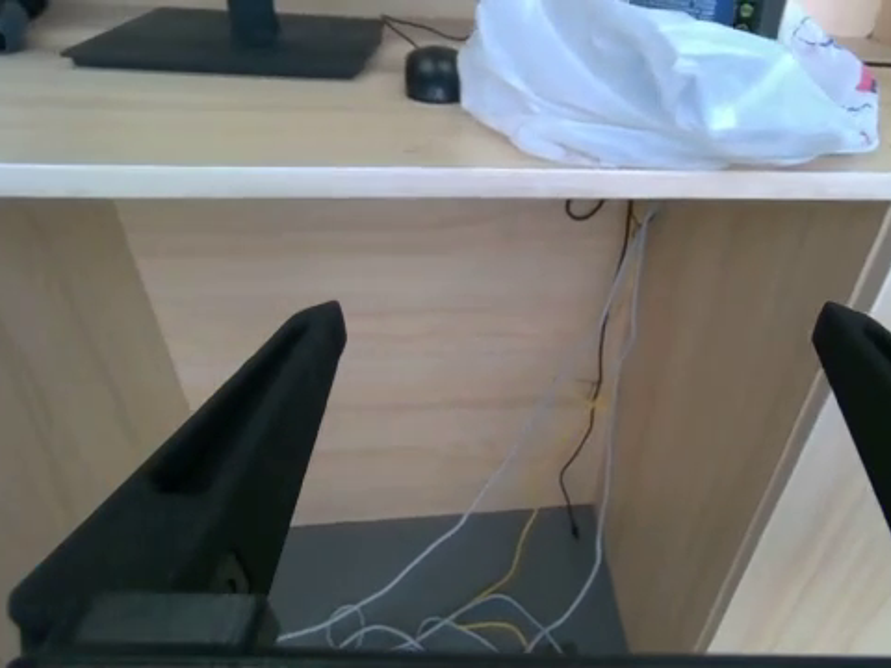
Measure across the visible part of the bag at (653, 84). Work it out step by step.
Physical span ≈ 27.8 cm
Edge pixels: (463, 84), (875, 84)
Span in pixels = 875 − 463 = 412 px
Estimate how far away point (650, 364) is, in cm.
87.4
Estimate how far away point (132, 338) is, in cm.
79.3
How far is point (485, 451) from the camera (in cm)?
109.1
